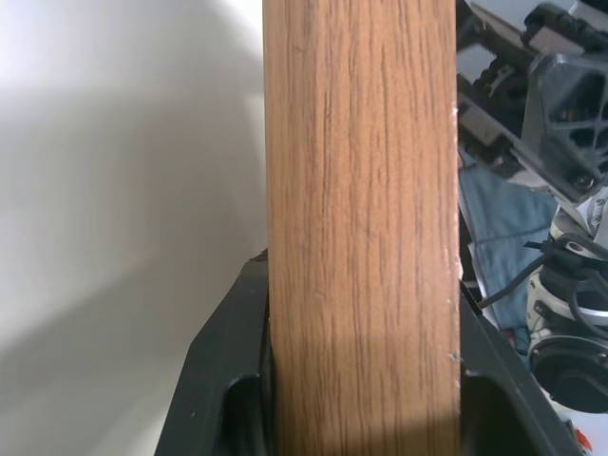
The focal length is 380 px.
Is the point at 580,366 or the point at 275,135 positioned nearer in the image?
the point at 275,135

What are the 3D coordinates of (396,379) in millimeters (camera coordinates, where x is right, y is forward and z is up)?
(14, 55, -22)

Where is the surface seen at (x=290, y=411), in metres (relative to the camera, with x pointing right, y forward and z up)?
(-0.002, 0.058, -0.028)

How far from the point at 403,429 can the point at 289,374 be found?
0.02 meters

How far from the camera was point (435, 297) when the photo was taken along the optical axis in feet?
0.18

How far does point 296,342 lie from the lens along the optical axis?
0.186ft

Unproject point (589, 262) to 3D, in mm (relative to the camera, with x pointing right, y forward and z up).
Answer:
(186, 240, -22)

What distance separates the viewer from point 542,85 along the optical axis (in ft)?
0.34

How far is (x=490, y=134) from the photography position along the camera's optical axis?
126 millimetres

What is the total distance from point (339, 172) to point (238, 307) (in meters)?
0.03

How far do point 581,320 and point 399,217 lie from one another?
272 mm

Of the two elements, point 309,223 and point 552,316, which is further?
point 552,316

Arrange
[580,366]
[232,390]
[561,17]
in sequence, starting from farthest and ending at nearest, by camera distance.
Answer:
1. [580,366]
2. [561,17]
3. [232,390]

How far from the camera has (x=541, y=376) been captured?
27.0 cm

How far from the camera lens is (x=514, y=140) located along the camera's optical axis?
12.0cm

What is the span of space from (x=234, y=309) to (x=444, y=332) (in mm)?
36

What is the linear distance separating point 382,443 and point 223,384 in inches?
0.99

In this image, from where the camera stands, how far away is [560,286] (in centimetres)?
26.0

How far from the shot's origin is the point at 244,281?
0.239ft

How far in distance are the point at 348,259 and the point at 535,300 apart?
290mm

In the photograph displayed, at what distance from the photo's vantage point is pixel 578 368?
0.26 m

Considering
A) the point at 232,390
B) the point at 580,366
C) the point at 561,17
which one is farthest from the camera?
the point at 580,366

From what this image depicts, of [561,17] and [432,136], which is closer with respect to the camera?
[432,136]
